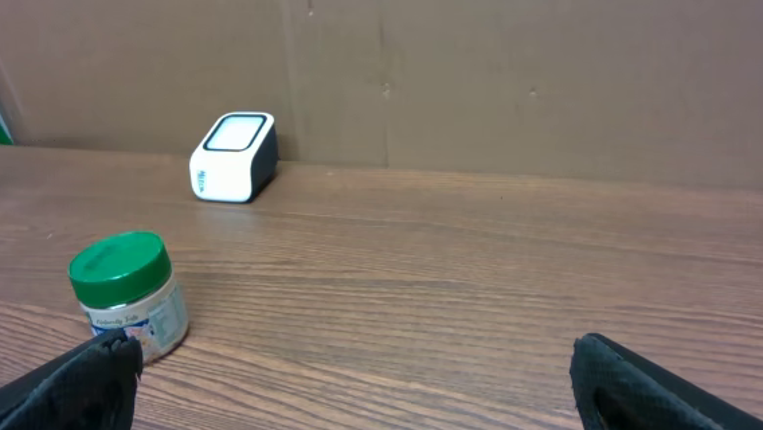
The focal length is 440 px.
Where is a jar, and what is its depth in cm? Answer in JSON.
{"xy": [121, 277], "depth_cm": 29.7}
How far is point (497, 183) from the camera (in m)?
0.58
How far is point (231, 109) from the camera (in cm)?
70.1
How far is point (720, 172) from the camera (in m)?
0.53
